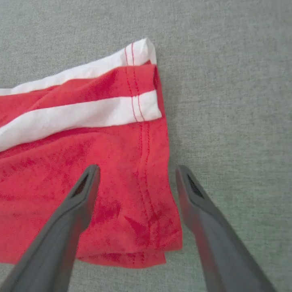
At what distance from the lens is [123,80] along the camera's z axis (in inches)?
5.27

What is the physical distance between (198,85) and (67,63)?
0.121 meters

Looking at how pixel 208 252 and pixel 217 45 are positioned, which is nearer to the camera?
pixel 208 252

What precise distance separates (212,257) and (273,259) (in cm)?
7.4

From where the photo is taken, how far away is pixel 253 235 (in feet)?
0.380

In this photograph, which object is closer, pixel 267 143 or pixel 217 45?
pixel 267 143

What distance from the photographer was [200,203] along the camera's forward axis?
8.0cm

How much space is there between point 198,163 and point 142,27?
123mm

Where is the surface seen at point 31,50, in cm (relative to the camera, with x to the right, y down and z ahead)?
(-11.9, -9.9, 20.0)

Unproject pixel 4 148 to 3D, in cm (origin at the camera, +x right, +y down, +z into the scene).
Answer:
(-11.1, 0.2, 15.1)

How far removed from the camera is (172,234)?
0.121m

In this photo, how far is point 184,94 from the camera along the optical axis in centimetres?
14.2

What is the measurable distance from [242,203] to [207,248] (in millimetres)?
63

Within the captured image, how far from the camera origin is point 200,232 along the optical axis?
0.074 metres

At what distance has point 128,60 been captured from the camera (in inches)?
5.59

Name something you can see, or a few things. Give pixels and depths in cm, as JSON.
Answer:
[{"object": "garment", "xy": [123, 134], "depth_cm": 13.8}]

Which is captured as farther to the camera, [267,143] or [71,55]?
[71,55]

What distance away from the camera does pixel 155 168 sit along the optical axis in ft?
0.413
